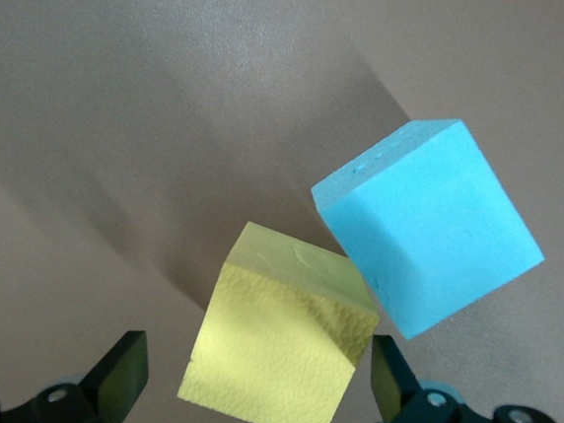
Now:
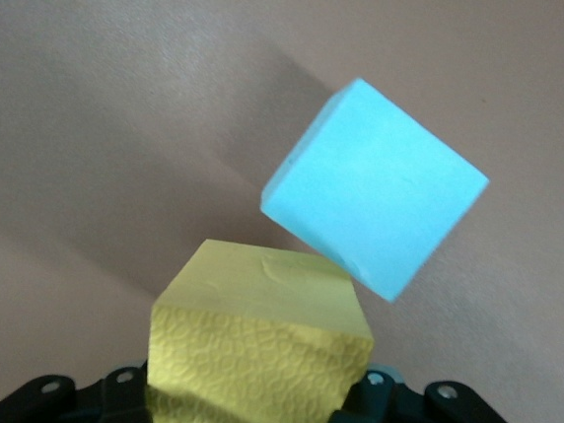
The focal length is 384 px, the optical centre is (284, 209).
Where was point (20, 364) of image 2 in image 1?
[62, 306]
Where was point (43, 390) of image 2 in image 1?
on the gripper
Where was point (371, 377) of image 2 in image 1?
on the gripper
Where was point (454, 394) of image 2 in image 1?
on the gripper
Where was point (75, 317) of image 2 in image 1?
[123, 272]
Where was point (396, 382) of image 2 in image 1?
on the gripper
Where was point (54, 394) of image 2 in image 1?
on the gripper
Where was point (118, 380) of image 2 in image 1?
on the gripper
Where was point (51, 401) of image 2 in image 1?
on the gripper
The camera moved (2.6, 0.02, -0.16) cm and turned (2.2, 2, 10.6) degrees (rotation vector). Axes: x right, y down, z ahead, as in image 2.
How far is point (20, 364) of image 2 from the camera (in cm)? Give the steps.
Match in image 1: (62, 306)
Lens distortion: small
Corrected for the turn = (62, 306) rotated by (-2.2, -2, -10.6) degrees = (65, 366)
Parallax in x = 65 − 20 = 45 px
Pixels from centre = 65 − 284 = -219 px
Depth = (focal length × move right − pixels from centre × move ahead) ÷ parallax = (384 × 2.6 − (-219) × (-0.16)) ÷ 45 = (998.4 − 35.04) ÷ 45 = 963.36 ÷ 45 = 21.4 cm
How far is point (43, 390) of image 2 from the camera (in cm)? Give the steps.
Match in image 1: it moves with the camera, so can't triangulate
Estimated depth ≈ 10.5 cm
